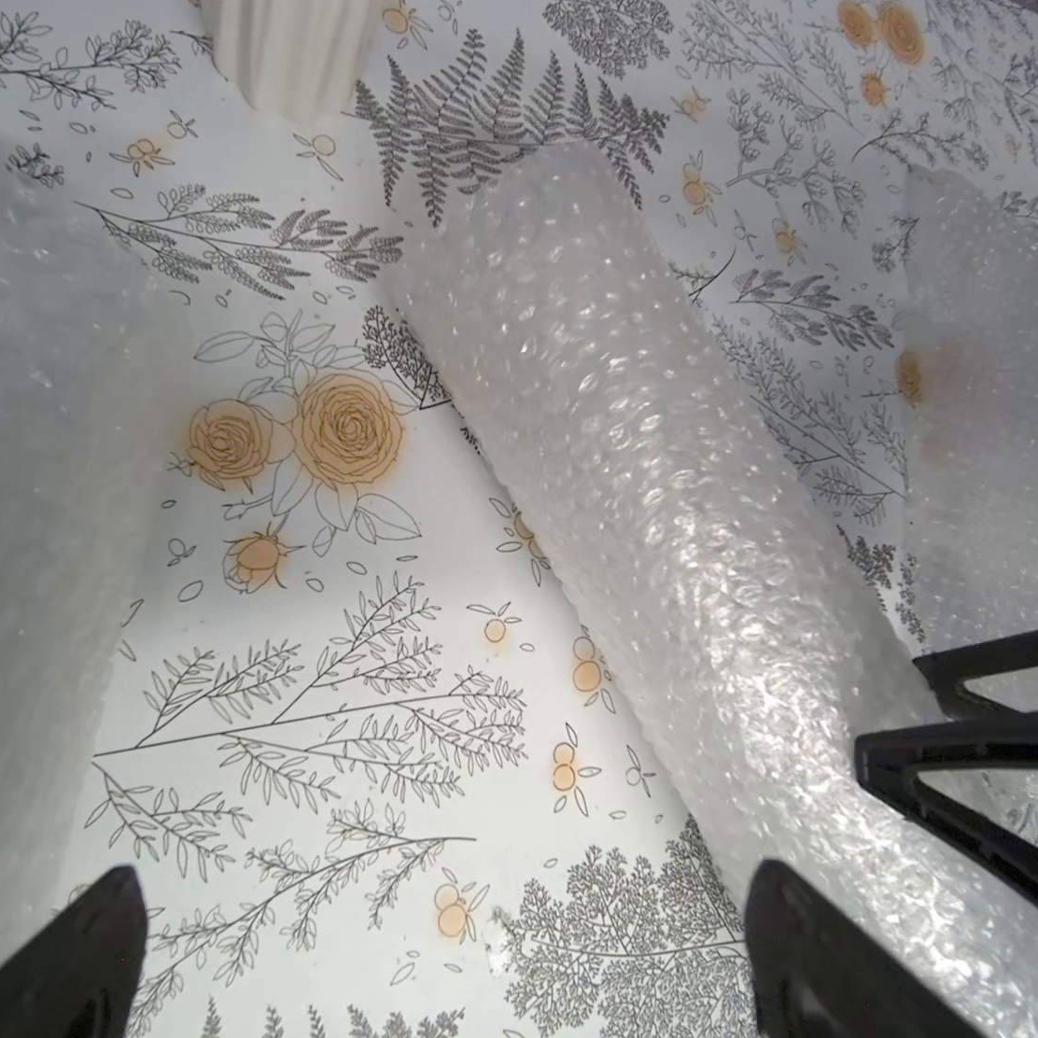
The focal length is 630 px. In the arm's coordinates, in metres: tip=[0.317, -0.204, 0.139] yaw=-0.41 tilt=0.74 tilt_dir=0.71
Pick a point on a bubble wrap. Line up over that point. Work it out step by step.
Bubble wrap: pixel (718, 591)
Where the gripper would land: (298, 768)
Offset right in the image ≈ 0.112 m
Offset up in the image ≈ 0.051 m
Image right, in the arm's axes = (cos(yaw), sin(yaw)) = (cos(-0.41), sin(-0.41)) = (0.917, -0.399)
Image up, in the arm's axes = (-sin(yaw), cos(yaw)) = (0.399, 0.917)
Move = offset right * image right + offset up * image up = 0.112 * (0.917, -0.399) + 0.051 * (0.399, 0.917) = (0.123, 0.002) m
Target = tip + move = (0.317, -0.204) + (0.123, 0.002) = (0.440, -0.202) m
Length of the move = sqrt(0.123^2 + 0.002^2) = 0.123 m
Lined up before moving (within 0.02 m)? 0.123 >= 0.02, so no
